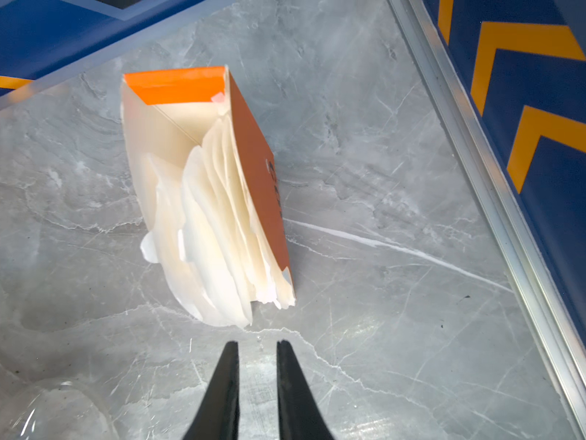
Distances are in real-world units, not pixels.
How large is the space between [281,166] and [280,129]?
0.034 meters

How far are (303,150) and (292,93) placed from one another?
5.5 centimetres

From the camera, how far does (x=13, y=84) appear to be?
0.257 metres

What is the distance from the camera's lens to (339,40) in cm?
24.5

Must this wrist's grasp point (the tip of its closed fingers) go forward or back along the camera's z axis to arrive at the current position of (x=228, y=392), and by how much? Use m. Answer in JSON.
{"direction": "back", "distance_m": 0.027}

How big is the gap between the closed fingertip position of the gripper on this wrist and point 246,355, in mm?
147

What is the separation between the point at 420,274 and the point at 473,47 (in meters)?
0.220

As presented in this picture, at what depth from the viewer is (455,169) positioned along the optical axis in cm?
23.5

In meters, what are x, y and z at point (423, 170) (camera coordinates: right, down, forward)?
(0.114, -0.041, 0.235)

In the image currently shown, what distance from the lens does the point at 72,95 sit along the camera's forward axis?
0.241m

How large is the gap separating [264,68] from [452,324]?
0.276 m

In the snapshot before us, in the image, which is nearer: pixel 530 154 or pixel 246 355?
pixel 246 355

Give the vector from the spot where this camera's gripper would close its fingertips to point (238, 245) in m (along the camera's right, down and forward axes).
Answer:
(-0.016, -0.036, 0.033)

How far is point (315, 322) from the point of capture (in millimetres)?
225

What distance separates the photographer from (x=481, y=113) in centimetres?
28.4

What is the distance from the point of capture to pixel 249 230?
126 mm

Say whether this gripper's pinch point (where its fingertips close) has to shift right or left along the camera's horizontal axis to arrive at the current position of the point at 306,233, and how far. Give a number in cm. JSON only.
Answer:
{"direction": "right", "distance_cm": 2.4}

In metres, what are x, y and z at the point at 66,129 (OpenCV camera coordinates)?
(-0.248, -0.093, 0.238)

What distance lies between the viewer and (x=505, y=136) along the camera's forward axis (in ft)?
0.882

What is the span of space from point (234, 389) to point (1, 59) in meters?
0.405

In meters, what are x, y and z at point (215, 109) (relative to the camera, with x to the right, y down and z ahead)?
(-0.040, -0.052, 0.119)

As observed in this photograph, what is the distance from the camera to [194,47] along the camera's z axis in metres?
0.245

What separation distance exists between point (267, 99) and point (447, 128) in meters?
0.167

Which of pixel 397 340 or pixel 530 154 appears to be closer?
pixel 397 340
